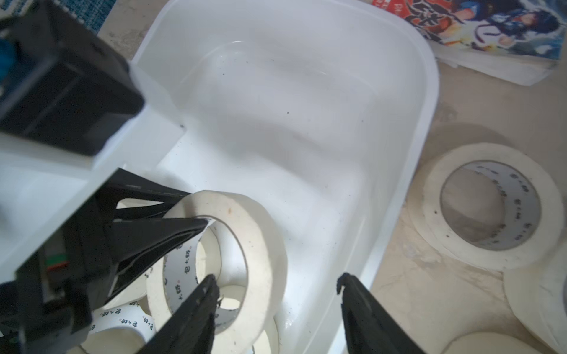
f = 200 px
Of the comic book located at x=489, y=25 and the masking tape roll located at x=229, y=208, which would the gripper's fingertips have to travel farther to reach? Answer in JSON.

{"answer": "comic book"}

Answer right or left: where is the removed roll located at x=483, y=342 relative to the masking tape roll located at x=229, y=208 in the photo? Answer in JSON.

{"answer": "right"}

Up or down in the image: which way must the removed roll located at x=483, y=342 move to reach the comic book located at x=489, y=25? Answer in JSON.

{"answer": "up"}

